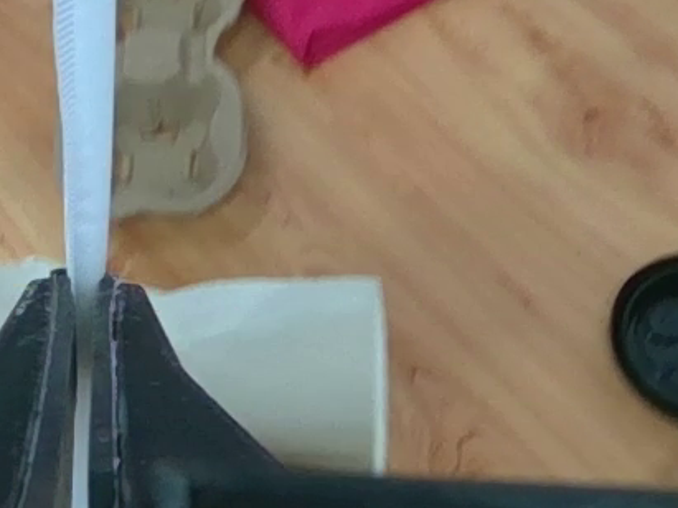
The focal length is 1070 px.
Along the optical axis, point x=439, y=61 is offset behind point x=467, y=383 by 3.4 inches.
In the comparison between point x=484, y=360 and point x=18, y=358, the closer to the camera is point x=18, y=358.
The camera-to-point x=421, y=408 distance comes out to 22.0 inches.
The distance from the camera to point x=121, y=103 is 24.1 inches.
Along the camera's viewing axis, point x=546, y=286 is 23.2 inches out.
